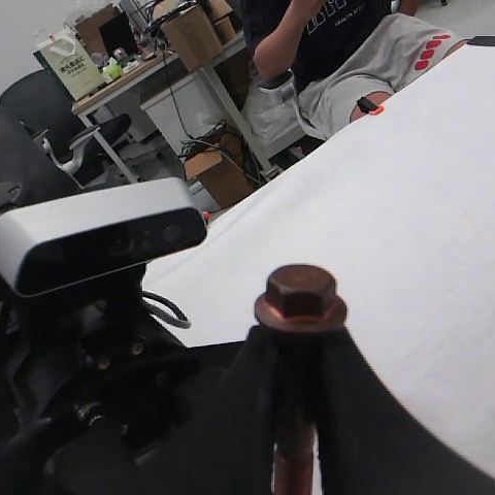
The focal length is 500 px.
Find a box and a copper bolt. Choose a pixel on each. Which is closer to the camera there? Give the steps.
Box: at (192, 36), depth: about 202.2 cm
Copper bolt: at (299, 303), depth: about 10.0 cm
Depths: 10.0 < 202.2
Closer: copper bolt
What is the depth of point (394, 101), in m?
0.699
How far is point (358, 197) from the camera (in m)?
0.545
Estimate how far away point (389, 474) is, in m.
0.063
